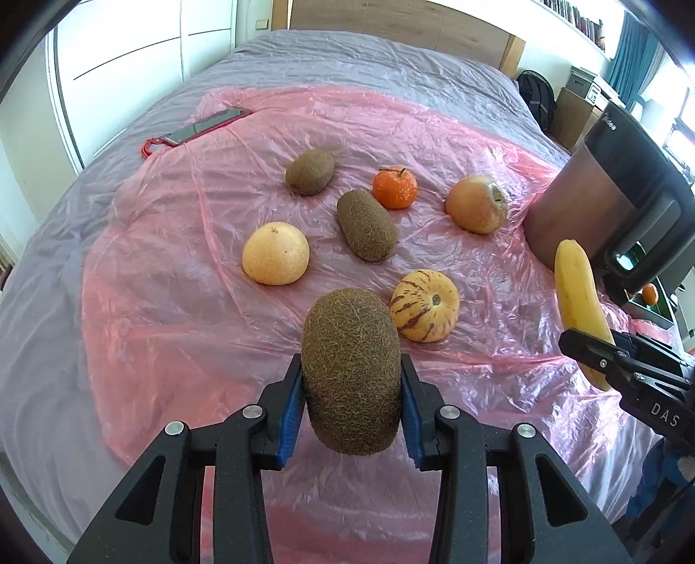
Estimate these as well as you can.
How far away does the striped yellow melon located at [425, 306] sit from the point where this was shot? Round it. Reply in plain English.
The striped yellow melon located at [425, 306] appears at a camera distance of 18 centimetres.
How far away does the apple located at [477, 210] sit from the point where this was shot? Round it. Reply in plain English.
The apple located at [477, 210] appears at a camera distance of 25 centimetres.
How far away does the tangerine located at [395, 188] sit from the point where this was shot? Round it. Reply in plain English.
The tangerine located at [395, 188] appears at a camera distance of 25 centimetres.
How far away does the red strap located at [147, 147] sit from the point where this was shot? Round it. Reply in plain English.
The red strap located at [147, 147] appears at a camera distance of 30 centimetres.
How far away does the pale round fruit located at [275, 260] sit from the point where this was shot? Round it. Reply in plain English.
The pale round fruit located at [275, 260] appears at a camera distance of 19 centimetres.
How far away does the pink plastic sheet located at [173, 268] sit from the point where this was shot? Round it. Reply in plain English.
The pink plastic sheet located at [173, 268] appears at a camera distance of 19 centimetres.
